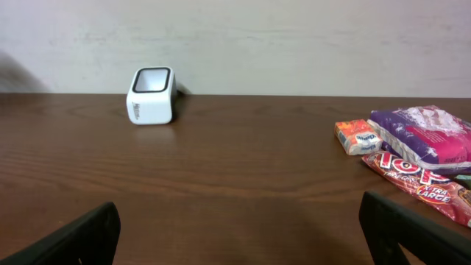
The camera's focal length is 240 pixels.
the red snack bar at [440, 192] forward distance from tips along the tool axis = 16.9 cm
the red snack bar at [440, 192] sideways distance from gripper = 25.9 cm to the right
